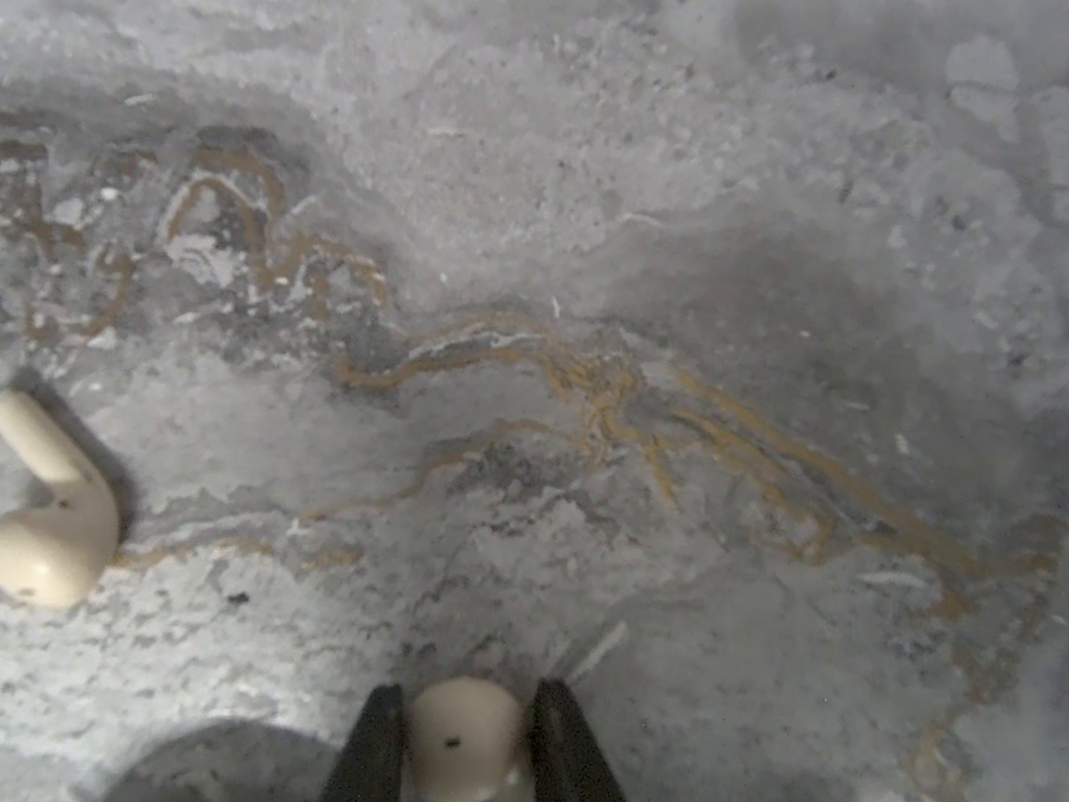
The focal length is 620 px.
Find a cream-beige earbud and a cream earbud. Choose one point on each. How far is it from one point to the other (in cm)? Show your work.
Cream-beige earbud: at (462, 720), depth ~ 9.0 cm
Cream earbud: at (48, 547), depth ~ 8.7 cm
Gap in the image plane ~ 6.3 cm
Depth gap = 9.0 - 8.7 = 0.3 cm
Straight-line distance = sqrt(gap in the image plane**2 + depth gap**2) = sqrt(6.3**2 + 0.3**2) = 6.3 cm
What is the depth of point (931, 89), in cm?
10.1
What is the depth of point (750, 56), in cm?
10.1
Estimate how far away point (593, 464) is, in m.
0.099
